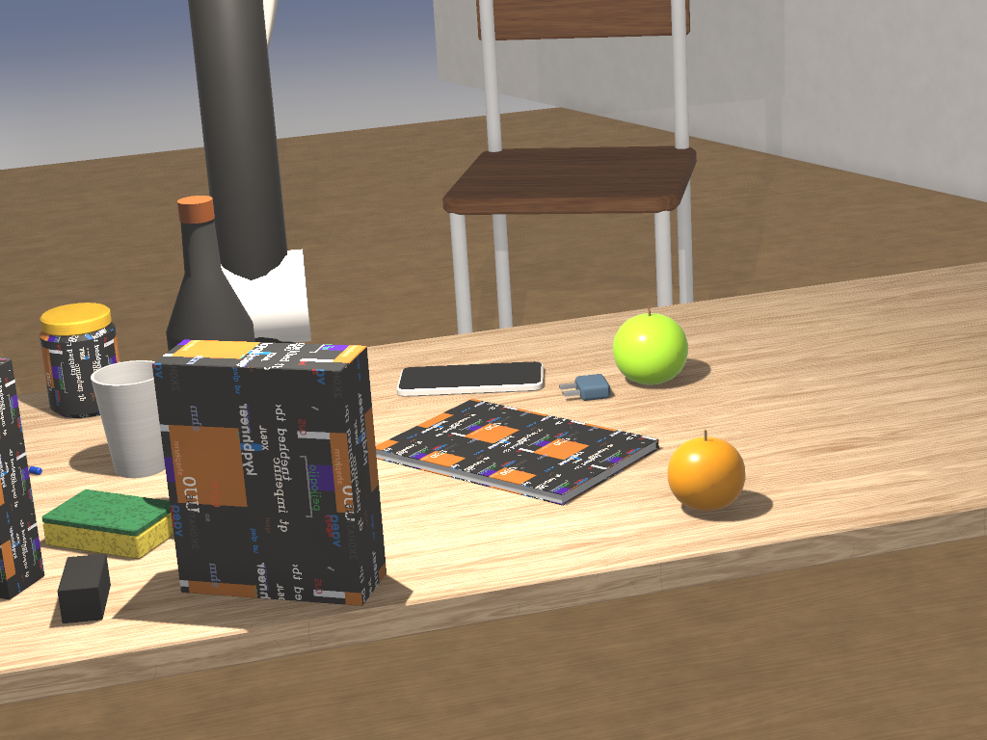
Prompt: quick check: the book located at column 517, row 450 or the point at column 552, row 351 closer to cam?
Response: The book located at column 517, row 450

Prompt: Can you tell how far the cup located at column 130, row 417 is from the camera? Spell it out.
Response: One hundred seventy-nine centimetres

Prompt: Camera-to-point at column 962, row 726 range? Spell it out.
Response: Two hundred forty-eight centimetres

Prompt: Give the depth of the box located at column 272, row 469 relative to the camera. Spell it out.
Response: One hundred fifty-one centimetres

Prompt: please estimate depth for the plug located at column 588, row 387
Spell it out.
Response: One hundred ninety-four centimetres

